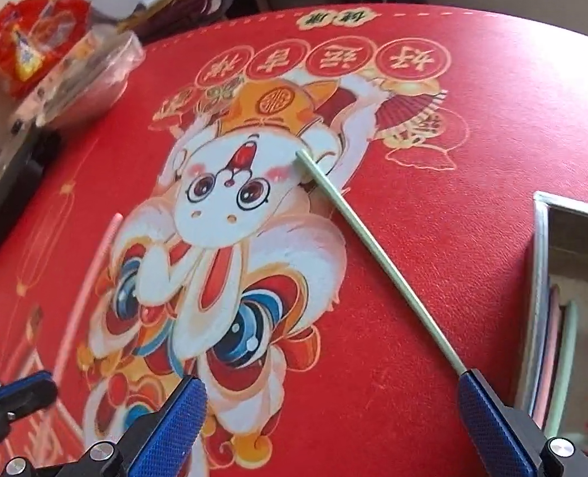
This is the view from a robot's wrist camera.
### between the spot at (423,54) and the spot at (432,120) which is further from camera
the spot at (423,54)

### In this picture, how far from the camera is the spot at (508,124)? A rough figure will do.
9 inches

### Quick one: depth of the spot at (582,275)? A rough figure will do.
6 inches

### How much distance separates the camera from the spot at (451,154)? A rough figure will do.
9 inches

